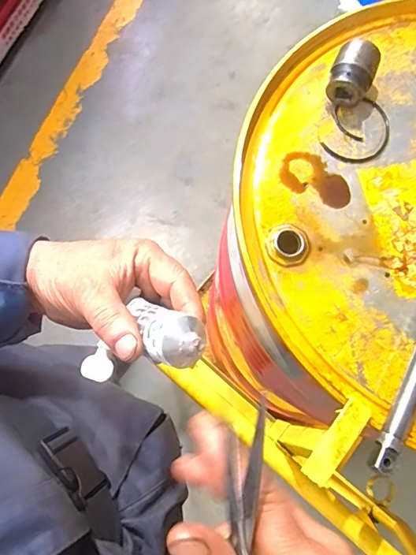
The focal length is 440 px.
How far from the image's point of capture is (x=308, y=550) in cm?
18.3

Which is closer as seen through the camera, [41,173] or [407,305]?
[407,305]

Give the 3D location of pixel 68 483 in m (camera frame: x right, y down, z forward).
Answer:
(-0.099, 0.147, 0.315)

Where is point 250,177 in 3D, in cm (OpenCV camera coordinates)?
(4.8, -11.4, 50.3)

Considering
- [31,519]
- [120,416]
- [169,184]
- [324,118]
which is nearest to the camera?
[31,519]

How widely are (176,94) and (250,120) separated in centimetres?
118.5

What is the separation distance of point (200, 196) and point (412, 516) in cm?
124.3

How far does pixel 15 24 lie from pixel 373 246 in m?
1.616

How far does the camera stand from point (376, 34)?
56.9 centimetres

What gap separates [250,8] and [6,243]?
1737mm

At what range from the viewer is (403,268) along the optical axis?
0.490 metres

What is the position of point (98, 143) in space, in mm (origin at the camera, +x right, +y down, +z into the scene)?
(-381, -466, 1530)

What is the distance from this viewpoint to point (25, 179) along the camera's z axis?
146.5cm

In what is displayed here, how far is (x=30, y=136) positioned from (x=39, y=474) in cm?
147.4

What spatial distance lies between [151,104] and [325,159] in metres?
1.207

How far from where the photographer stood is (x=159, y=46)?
1.634 metres

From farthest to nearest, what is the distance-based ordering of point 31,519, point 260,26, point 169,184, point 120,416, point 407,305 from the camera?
point 260,26 → point 169,184 → point 407,305 → point 120,416 → point 31,519

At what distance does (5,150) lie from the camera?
4.903ft

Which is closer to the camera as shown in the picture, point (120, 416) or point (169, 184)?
point (120, 416)

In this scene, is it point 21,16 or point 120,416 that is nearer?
point 120,416

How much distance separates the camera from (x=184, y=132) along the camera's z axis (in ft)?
5.013

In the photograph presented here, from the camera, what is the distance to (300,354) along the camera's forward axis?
1.503 ft

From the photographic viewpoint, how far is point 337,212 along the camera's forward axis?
0.502 meters
